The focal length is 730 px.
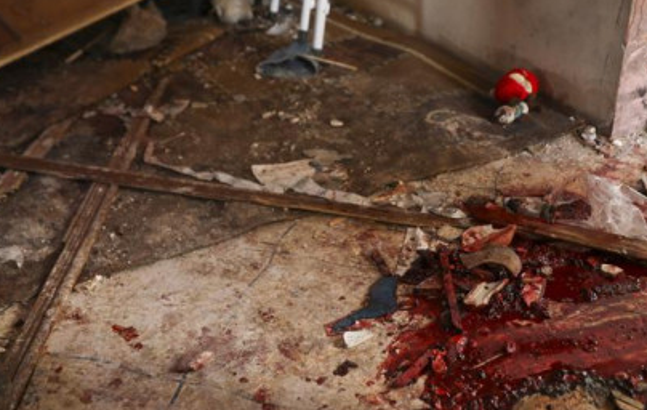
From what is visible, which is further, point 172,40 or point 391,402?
point 172,40

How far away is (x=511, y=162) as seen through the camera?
3372 mm

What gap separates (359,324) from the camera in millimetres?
2458

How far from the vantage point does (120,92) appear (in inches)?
162

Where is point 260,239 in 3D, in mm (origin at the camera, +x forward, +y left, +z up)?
(2910, 251, -137)

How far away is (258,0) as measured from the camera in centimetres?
515

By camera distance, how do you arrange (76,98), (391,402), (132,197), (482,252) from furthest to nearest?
(76,98), (132,197), (482,252), (391,402)

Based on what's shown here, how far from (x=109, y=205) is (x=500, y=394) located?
1.83 meters

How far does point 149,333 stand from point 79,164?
1265 millimetres

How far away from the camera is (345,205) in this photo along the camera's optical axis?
3040mm

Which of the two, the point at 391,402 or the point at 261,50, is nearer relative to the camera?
the point at 391,402

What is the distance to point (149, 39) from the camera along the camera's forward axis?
4.57 m

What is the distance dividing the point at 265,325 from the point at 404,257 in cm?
62

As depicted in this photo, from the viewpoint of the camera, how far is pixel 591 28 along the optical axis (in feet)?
11.2

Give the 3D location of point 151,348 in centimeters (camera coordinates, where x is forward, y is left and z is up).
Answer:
(240, 56, -47)

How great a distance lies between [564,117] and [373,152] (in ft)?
3.34

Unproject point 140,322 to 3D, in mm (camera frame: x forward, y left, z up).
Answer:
(2515, 627, -403)

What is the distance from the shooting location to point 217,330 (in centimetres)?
246

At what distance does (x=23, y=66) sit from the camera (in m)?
4.38

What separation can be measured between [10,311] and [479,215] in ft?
5.90

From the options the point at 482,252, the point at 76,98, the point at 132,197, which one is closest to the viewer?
the point at 482,252

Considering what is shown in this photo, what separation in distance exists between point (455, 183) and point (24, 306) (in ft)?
5.97
